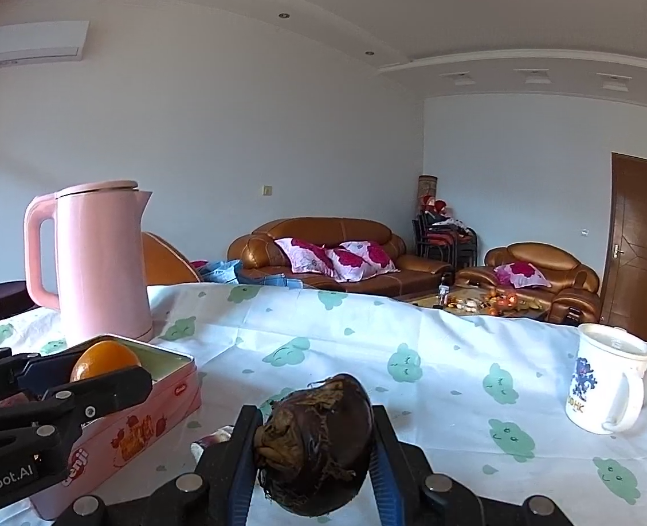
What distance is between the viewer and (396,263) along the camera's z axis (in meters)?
3.63

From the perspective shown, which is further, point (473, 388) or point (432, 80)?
point (432, 80)

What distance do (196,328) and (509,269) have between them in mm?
3406

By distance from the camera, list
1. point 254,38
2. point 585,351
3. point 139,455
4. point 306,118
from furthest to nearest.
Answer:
point 306,118
point 254,38
point 585,351
point 139,455

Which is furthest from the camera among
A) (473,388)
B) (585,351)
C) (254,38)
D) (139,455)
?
(254,38)

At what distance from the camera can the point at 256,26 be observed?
2.78m

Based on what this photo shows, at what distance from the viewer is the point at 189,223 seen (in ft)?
8.63

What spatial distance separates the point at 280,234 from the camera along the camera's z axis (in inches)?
115.56

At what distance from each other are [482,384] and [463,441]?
0.418 ft

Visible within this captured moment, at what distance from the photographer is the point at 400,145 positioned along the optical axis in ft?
14.38

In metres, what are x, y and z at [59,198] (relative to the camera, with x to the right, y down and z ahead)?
(-0.351, -0.105, 0.373)

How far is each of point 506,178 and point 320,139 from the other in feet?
7.64

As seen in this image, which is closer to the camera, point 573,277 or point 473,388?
point 473,388

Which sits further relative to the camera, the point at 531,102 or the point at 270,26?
the point at 531,102

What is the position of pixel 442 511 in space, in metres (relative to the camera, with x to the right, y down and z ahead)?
(0.027, 0.053, 0.059)

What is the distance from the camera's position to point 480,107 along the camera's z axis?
159.75 inches

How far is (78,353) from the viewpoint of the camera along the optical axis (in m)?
0.15

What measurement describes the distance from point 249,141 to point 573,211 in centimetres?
355.7

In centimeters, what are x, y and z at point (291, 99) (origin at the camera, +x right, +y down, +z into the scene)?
(-29.2, -161.0, 317.1)

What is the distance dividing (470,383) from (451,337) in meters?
0.07

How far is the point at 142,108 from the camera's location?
7.333 feet

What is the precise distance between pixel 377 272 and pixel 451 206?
2076 millimetres

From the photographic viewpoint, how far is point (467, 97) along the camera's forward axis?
4167mm
